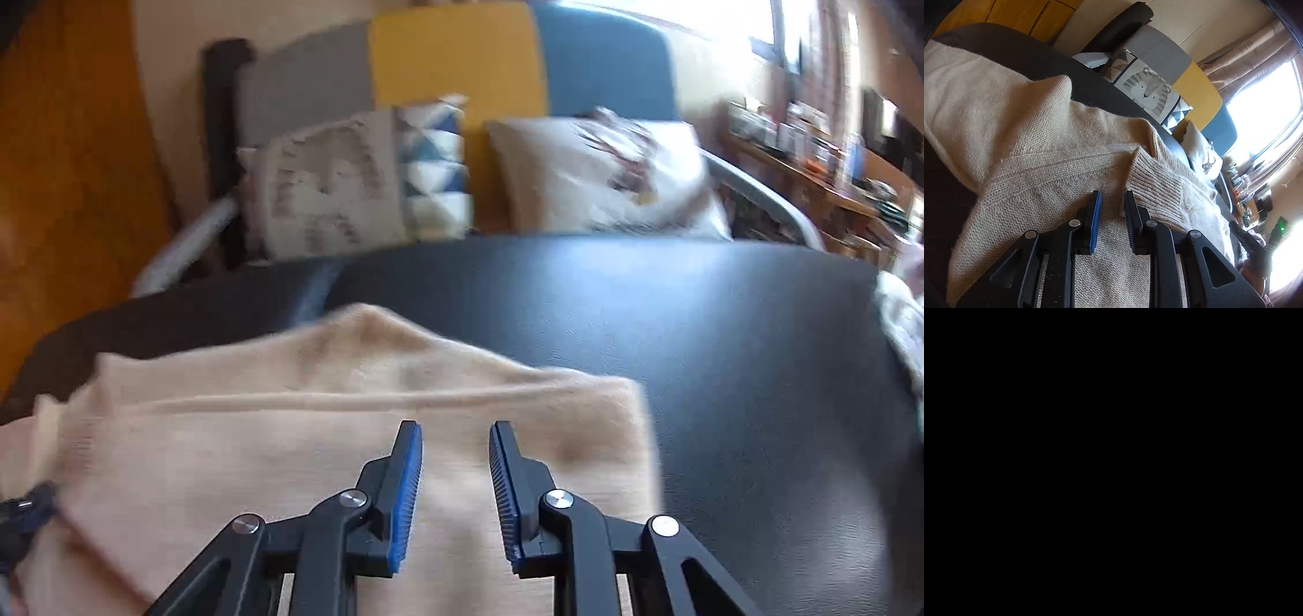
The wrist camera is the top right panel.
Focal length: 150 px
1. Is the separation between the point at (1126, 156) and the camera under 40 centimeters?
yes
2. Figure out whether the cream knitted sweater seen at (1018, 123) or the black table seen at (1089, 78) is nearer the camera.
the cream knitted sweater
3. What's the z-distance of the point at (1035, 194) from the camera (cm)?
9 centimeters
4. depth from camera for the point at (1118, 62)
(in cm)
62 centimeters
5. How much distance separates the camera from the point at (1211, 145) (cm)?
84 centimeters
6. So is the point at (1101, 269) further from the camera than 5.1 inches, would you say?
no
